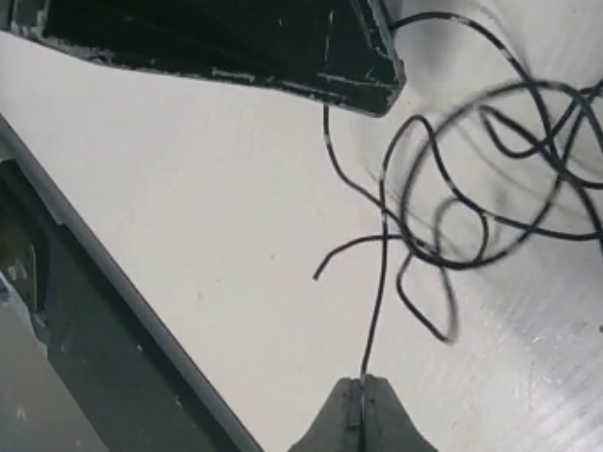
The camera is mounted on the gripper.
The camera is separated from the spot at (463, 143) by 18 cm.
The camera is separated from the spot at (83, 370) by 45 cm.
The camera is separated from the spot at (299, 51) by 16 cm.
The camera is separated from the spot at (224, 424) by 33 cm.
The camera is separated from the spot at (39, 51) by 36 cm.
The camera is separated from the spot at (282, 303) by 26 cm.
